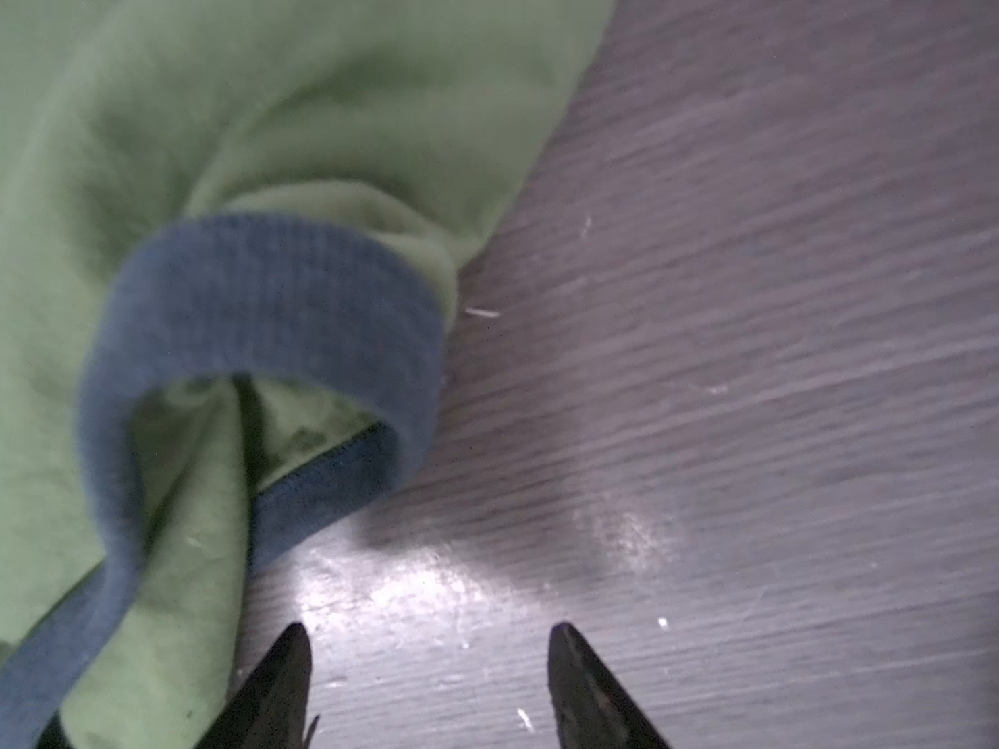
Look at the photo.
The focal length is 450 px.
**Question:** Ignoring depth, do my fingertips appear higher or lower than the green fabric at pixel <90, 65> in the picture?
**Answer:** The fingertips are lower in the picture.

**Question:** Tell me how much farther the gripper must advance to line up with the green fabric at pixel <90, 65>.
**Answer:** In the pointing direction, the distance still to close between the jaws and the green fabric at pixel <90, 65> is 2.9 centimetres.

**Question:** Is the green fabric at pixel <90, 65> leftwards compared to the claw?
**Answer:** yep

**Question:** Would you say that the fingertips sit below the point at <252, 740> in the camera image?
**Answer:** Nope.

